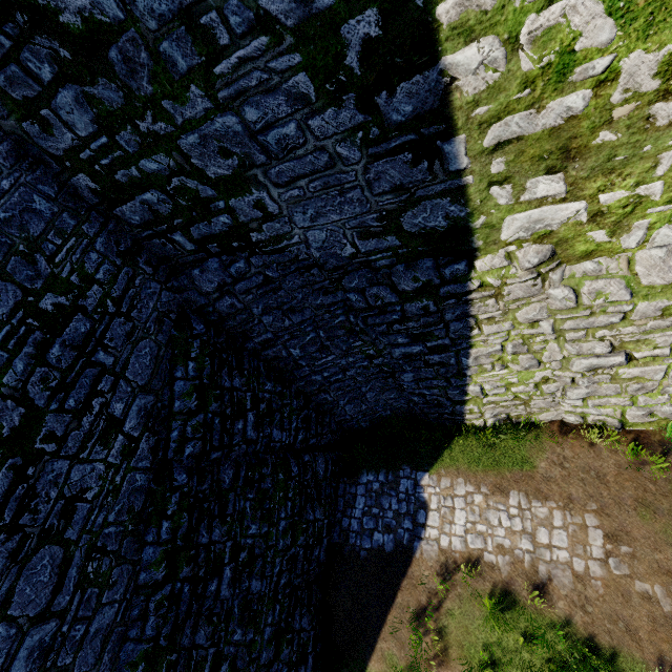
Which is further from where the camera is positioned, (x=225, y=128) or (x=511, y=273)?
(x=511, y=273)

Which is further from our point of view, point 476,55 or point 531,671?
point 531,671

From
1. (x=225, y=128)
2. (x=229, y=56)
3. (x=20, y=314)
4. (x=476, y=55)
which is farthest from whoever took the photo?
(x=20, y=314)

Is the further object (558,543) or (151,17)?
(558,543)

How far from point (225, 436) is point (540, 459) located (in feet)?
25.1

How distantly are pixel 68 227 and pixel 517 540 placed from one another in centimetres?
1112

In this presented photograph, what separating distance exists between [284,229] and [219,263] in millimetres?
1753

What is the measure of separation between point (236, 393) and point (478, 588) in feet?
23.4

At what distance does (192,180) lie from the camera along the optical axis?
5172 mm

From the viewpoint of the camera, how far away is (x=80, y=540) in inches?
211

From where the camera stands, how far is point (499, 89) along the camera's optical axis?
11.6 feet

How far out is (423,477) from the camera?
30.8ft

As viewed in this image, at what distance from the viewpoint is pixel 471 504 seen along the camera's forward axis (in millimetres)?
8555

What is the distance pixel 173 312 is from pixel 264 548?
582 cm

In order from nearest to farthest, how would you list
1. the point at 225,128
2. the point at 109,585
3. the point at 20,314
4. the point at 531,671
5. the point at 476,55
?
1. the point at 476,55
2. the point at 225,128
3. the point at 20,314
4. the point at 109,585
5. the point at 531,671

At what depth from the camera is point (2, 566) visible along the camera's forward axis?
4547mm

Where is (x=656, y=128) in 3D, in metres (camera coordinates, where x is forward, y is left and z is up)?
(3.62, -3.46, 2.24)

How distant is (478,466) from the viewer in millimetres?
8898

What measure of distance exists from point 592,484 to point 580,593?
2234mm

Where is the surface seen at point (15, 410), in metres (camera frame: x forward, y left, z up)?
(4.81, 4.59, -1.06)

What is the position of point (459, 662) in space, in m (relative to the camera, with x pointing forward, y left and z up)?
(7.45, -2.74, -7.23)

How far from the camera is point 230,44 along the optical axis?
3.56 metres

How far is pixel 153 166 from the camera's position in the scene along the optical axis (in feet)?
16.6
